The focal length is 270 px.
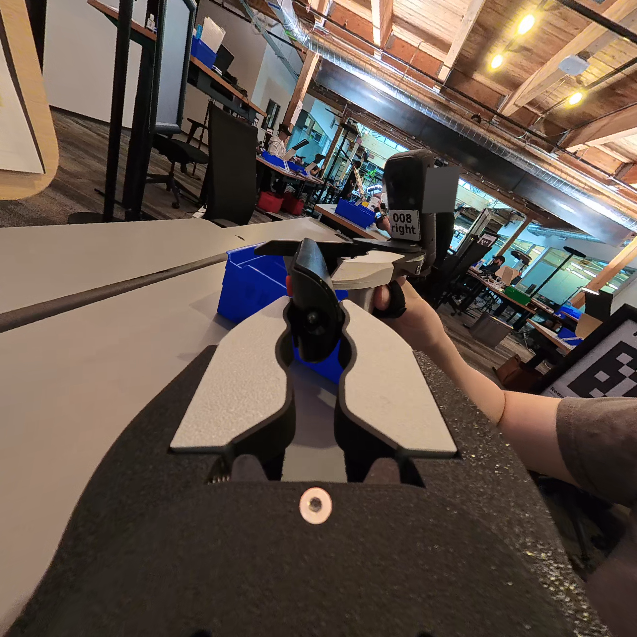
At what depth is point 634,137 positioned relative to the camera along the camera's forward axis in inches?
151.98

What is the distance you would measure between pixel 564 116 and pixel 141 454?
6624 mm

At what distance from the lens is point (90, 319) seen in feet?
0.983

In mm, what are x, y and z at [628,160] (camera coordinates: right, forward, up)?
(5154, 4443, 2628)

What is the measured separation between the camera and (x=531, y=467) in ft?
1.100

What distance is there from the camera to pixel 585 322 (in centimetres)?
240.3

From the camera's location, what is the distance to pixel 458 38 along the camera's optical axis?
3492mm

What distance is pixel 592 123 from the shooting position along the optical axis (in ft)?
13.339

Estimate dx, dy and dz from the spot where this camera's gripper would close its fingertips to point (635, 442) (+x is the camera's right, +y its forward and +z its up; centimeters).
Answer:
(32.0, 12.5, -13.3)

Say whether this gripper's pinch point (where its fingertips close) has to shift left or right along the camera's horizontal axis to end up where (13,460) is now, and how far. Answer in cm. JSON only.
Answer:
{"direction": "left", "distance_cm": 20.4}

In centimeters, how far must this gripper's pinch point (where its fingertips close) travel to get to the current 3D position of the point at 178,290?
35.5

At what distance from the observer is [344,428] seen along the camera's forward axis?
0.072 metres

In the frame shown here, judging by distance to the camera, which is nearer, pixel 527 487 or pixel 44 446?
pixel 527 487

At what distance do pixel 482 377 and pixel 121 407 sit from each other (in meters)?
0.418

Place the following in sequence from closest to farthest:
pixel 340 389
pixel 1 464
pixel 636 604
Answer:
pixel 340 389 < pixel 1 464 < pixel 636 604

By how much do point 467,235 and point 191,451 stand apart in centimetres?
192.9

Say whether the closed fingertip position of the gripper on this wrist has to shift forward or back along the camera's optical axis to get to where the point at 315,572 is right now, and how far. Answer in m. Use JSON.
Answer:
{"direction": "back", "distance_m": 0.103}

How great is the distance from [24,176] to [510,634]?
1.154ft

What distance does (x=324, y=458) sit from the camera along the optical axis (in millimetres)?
294

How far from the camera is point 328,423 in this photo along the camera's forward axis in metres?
0.340

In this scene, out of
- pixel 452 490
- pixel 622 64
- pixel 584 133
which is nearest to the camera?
pixel 452 490

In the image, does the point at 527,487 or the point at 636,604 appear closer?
the point at 527,487

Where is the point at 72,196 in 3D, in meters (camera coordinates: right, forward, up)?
(-1.834, 1.992, 0.911)

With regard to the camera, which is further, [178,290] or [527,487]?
[178,290]

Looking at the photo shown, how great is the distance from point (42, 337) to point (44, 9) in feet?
2.547

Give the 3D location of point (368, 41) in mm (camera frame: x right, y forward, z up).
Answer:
(813, 4351, 4507)

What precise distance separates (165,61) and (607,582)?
113.9cm
